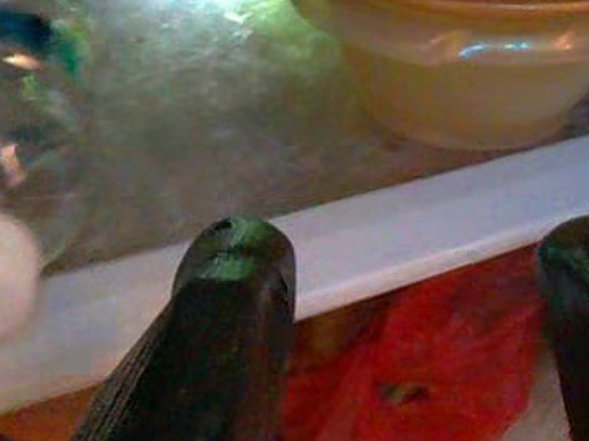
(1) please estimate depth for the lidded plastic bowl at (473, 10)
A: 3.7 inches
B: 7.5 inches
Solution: B: 7.5 inches
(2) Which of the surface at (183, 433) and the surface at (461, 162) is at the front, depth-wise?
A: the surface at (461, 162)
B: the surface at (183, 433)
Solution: B: the surface at (183, 433)
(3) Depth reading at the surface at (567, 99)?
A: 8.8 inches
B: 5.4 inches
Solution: A: 8.8 inches
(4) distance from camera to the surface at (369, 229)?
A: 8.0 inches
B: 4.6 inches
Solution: A: 8.0 inches
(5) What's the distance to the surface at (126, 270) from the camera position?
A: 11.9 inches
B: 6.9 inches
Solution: B: 6.9 inches
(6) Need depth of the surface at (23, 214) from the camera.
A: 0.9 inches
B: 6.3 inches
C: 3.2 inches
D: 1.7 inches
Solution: B: 6.3 inches
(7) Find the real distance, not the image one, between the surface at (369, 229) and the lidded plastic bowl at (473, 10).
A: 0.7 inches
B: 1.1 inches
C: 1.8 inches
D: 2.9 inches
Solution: D: 2.9 inches
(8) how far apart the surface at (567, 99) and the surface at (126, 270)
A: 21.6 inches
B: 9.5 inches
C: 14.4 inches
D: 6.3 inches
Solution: D: 6.3 inches
